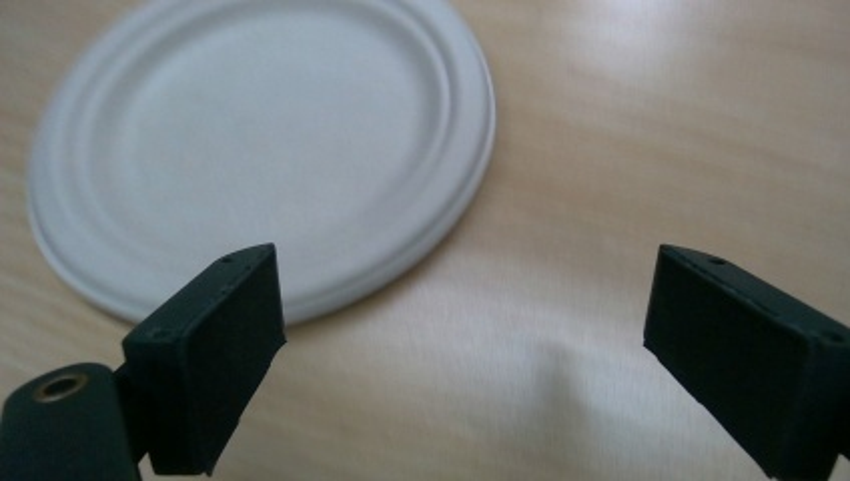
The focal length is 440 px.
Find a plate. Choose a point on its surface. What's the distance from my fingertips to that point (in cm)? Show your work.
Where the fingertips would meet: pixel (458, 265), depth ≈ 11.2 cm
Plate: pixel (261, 151), depth ≈ 17.2 cm
Forward = object depth - fingertip depth = 17.2 - 11.2 = 6.0 cm
Right of the fingertips ≈ -7.3 cm
Down from the fingertips ≈ -4.2 cm
Distance = √(forward² + right² + down²) = √(6.0² + (-7.3)² + (-4.2)²) = 10.3 cm
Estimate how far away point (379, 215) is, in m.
0.158
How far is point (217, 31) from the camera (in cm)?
20.2
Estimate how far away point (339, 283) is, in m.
0.147
